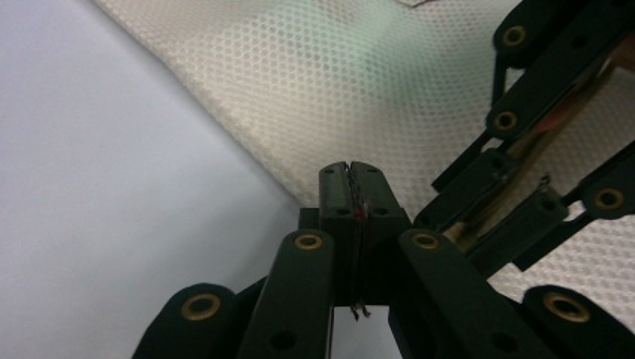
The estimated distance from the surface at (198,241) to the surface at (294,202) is 3.8 centimetres.
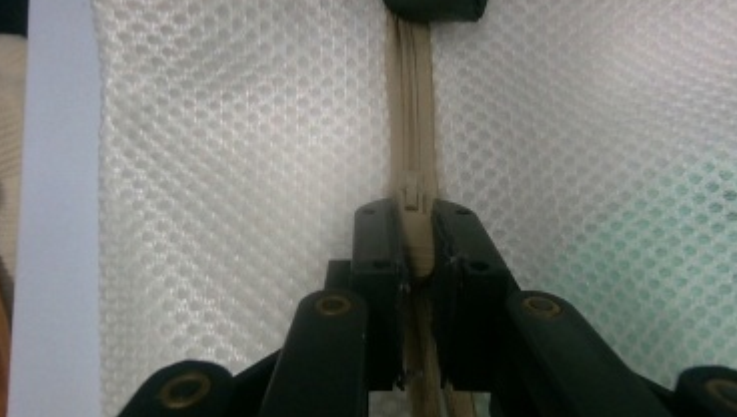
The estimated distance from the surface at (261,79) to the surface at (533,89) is 7.6 centimetres.
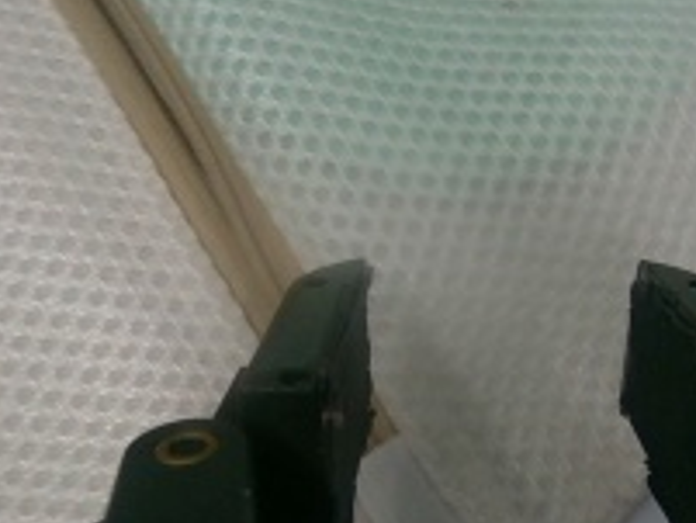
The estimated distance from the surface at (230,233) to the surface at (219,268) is 0.7 centimetres.
